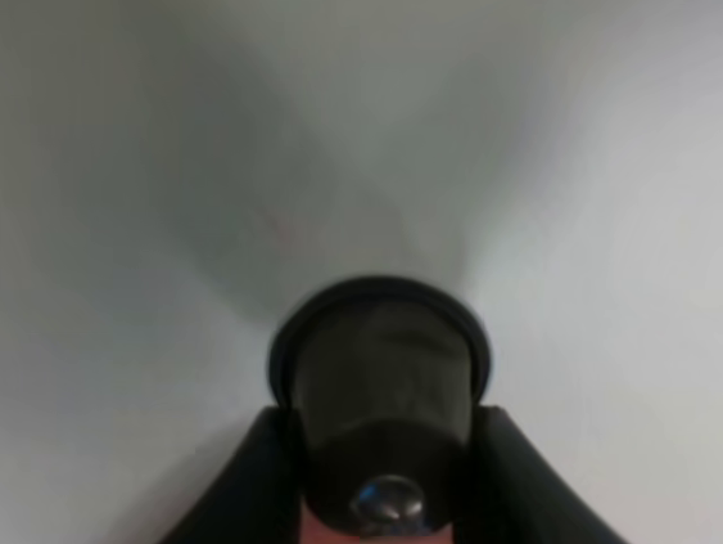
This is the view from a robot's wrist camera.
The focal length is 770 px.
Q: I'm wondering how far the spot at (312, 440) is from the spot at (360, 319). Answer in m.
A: 0.020m
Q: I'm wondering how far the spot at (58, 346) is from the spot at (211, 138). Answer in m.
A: 0.048m
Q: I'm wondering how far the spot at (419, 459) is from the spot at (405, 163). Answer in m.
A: 0.053m
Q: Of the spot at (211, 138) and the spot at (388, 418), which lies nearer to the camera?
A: the spot at (388, 418)
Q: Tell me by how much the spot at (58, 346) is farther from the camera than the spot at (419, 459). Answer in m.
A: 0.043m
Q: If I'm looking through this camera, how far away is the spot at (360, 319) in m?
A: 0.112m
